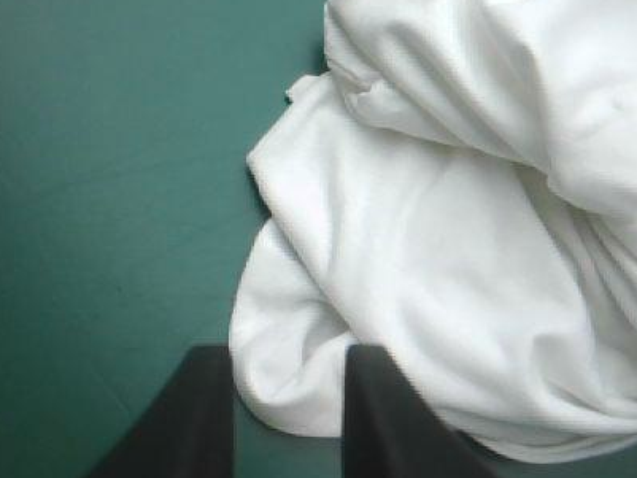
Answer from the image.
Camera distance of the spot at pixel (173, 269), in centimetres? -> 31 centimetres
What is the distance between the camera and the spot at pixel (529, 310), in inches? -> 11 inches
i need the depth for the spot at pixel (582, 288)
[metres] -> 0.28 metres
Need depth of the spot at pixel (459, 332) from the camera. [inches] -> 11 inches
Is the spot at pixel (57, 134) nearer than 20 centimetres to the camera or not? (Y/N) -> N
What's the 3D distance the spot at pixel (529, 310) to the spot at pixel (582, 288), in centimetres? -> 2 centimetres
